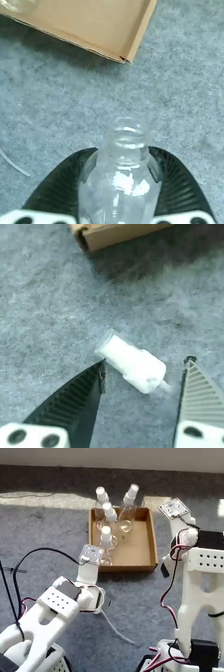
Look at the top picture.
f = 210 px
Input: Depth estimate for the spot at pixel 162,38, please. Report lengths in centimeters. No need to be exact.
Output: Looks like 21 cm.
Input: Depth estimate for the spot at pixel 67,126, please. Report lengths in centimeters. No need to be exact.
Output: Looks like 24 cm.
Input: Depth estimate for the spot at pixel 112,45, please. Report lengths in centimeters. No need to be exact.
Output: Looks like 21 cm.
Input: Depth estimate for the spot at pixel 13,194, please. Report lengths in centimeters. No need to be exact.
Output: Looks like 26 cm.
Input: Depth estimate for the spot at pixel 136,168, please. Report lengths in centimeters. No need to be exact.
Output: Looks like 11 cm.
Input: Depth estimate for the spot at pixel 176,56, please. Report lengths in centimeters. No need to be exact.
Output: Looks like 21 cm.
